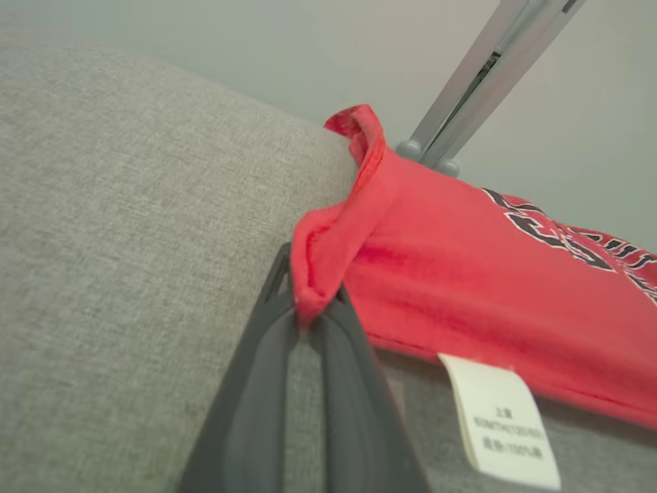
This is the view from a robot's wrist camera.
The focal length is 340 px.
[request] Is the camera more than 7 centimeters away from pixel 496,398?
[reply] Yes
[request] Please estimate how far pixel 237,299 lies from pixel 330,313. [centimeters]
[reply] That's roughly 4.4 centimeters.
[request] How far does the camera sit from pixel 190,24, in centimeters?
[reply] Pixel 190,24 sits about 43.7 centimeters away.
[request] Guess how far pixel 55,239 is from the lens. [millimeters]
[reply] 98 millimeters, roughly.
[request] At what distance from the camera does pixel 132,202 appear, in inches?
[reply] It's roughly 4.7 inches from the lens.
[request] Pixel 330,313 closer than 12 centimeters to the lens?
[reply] Yes
